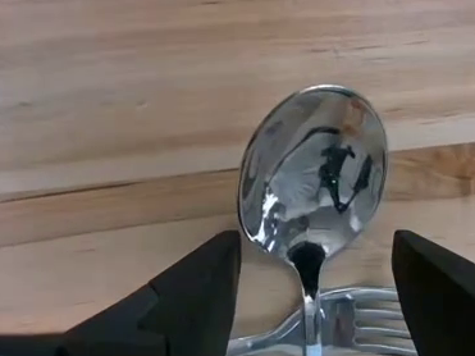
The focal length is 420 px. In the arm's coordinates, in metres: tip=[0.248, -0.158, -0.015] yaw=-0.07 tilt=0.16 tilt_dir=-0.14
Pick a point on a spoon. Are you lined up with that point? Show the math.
Spoon: pixel (314, 160)
Going straight down, the gripper lands at: (319, 249)
Gap right in the picture ≈ -0.002 m
Gap up in the picture ≈ 0.025 m
Picture right, in the arm's axes = (cos(yaw), sin(yaw)) = (cos(-0.07), sin(-0.07)) = (0.998, -0.070)
Picture up, in the arm's axes = (-sin(yaw), cos(yaw)) = (0.070, 0.998)
Move = gap right × picture right + gap up × picture up = -0.002 × (0.998, -0.070) + 0.025 × (0.070, 0.998) = (0.000, 0.025) m
Target = tip + move = (0.248, -0.158) + (0.000, 0.025) = (0.248, -0.133) m
Length of the move = √(0.000² + 0.025²) = 0.025 m
Lined up (within 0.02 m)? 0.025 ≥ 0.02, so no
